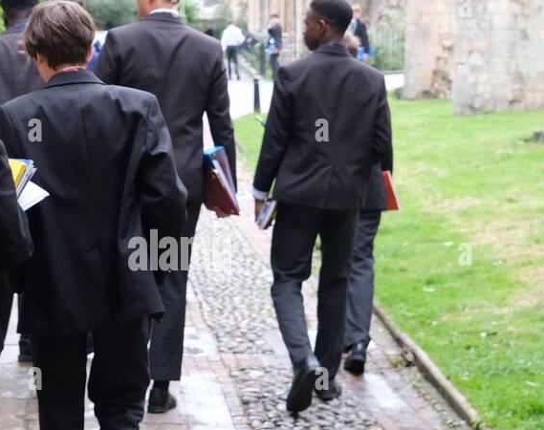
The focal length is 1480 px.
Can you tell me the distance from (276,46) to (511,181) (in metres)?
21.8

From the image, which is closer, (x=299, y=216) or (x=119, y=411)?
(x=119, y=411)

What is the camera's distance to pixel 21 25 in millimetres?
7328

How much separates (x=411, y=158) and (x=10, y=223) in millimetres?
15201

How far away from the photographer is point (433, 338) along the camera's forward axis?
9082 mm

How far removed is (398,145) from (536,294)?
11.0m

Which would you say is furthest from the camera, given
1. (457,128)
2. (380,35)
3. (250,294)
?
(380,35)

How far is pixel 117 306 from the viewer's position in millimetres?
4618

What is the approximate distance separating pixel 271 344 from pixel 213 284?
2306mm

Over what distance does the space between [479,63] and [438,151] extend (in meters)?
5.61

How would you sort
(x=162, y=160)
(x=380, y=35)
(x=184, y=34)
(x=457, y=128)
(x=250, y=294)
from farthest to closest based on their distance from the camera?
(x=380, y=35), (x=457, y=128), (x=250, y=294), (x=184, y=34), (x=162, y=160)

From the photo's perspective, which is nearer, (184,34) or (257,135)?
(184,34)

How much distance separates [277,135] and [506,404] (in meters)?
1.76

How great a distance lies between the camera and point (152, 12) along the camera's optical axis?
7.05 meters

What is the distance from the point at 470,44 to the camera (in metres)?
24.6

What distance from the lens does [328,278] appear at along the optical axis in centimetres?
756

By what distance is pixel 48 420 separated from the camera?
4634 millimetres

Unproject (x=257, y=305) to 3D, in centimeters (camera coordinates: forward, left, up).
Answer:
(1056, 10, -65)

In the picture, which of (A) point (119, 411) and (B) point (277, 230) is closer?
(A) point (119, 411)

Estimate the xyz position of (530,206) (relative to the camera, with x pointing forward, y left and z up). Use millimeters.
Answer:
(13811, -2373, 69)

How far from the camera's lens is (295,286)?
24.9ft

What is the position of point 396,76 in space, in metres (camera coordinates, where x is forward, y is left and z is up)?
(37.34, -3.08, 3.43)

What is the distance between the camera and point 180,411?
24.5 feet
